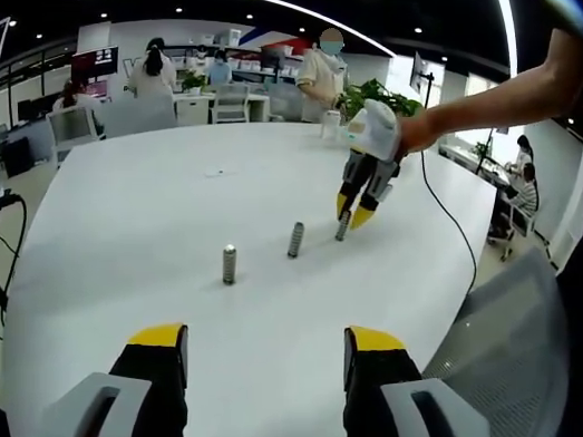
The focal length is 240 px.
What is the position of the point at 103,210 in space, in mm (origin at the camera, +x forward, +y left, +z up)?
(364, 377, 18)

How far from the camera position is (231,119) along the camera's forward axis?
9.431ft

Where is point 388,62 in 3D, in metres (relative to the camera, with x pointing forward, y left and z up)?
(4.932, -2.693, 4.135)

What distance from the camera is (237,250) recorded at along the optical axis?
34.8 cm

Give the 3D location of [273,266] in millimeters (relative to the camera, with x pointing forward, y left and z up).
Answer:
(332, 25, -69)

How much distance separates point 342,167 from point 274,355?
65.5cm

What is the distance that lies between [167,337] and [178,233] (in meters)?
0.302

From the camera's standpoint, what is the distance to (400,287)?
1.092 feet

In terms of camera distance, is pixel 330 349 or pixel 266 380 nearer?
pixel 266 380

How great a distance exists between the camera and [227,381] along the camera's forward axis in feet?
0.599

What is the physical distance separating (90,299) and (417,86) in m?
2.558

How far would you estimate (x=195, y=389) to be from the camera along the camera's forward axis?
0.167 meters

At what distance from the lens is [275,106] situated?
2.474 metres

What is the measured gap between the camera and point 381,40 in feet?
14.153

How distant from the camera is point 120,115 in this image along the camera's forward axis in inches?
35.07

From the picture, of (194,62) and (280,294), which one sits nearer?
(280,294)

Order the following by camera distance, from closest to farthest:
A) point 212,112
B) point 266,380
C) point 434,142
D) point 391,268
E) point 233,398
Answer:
point 233,398
point 266,380
point 434,142
point 391,268
point 212,112

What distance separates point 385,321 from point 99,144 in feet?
3.660

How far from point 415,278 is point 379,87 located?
796 millimetres

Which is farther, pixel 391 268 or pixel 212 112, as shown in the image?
pixel 212 112

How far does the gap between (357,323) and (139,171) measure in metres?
0.612

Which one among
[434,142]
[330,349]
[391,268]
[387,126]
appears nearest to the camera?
[330,349]

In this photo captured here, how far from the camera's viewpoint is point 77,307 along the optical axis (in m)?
0.189
